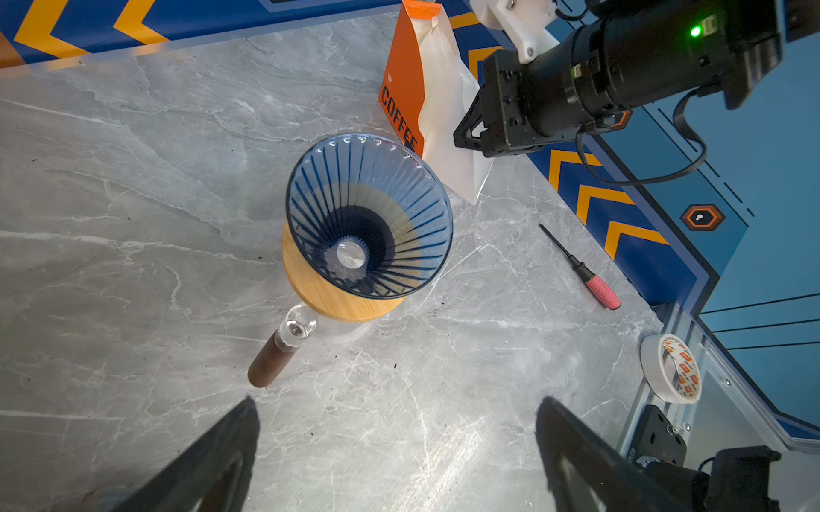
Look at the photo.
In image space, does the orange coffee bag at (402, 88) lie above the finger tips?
Yes.

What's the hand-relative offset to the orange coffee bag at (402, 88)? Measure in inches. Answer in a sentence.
Move 0.3 inches to the right, 3.8 inches up and 14.2 inches forward.

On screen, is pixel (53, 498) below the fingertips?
Yes.

